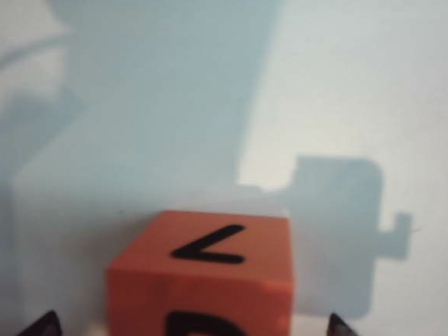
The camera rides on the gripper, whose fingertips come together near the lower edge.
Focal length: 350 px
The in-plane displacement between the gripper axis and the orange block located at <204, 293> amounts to 0.4 centimeters to the right and 1.2 centimeters up.
